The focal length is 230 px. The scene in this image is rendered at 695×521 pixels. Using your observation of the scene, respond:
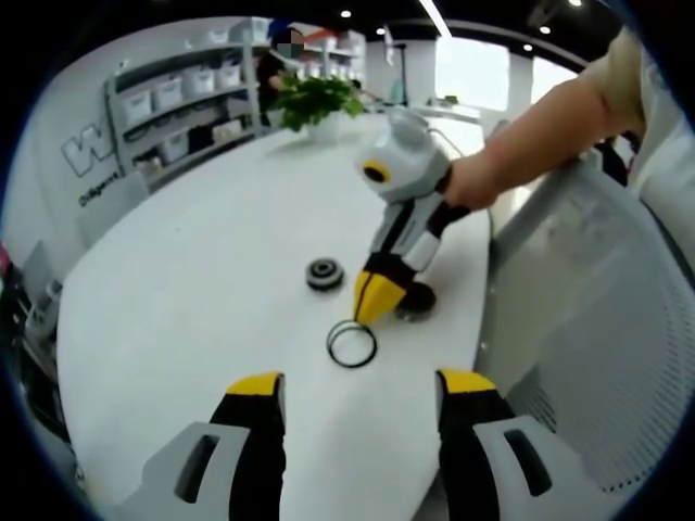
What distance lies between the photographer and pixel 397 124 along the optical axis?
16.5 cm

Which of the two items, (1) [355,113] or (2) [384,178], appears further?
(1) [355,113]

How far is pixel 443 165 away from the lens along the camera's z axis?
185 millimetres

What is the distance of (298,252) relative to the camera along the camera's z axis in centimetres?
31.6

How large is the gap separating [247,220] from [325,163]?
0.313 meters

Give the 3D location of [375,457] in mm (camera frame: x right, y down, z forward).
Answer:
(15, 148, 134)

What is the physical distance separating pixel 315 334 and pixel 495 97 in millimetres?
5330

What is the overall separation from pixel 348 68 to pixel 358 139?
3.665 metres

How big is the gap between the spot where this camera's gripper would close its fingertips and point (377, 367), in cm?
8.5

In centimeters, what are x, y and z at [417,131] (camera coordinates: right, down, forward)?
(5.2, -11.3, 16.5)

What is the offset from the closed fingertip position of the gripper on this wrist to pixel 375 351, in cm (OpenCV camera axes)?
(1.4, 1.9, 8.7)

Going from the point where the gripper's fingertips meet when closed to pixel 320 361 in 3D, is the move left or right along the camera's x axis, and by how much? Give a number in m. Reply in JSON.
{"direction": "left", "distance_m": 0.036}

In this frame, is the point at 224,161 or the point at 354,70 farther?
the point at 354,70

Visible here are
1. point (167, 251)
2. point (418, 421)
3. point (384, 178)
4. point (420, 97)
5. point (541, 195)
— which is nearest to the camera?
point (418, 421)

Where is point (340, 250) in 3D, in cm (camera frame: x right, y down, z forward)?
(-2.1, -2.3, 31.3)

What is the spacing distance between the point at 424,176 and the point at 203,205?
21.29 inches

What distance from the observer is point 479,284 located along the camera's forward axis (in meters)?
0.254

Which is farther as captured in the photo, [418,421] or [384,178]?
[384,178]

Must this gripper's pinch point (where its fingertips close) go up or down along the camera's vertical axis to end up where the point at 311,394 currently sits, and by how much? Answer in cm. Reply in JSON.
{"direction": "down", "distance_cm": 5.2}

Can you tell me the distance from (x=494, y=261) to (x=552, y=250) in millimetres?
107

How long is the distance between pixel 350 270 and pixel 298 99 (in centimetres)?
71.0

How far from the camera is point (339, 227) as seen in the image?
0.355 metres

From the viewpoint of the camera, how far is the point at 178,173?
5.675 ft

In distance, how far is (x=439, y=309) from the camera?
0.766 feet

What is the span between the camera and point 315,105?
66.3 cm

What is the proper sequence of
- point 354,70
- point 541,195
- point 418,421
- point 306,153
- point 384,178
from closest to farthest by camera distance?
1. point 418,421
2. point 384,178
3. point 541,195
4. point 306,153
5. point 354,70

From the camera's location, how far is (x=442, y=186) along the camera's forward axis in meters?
0.198
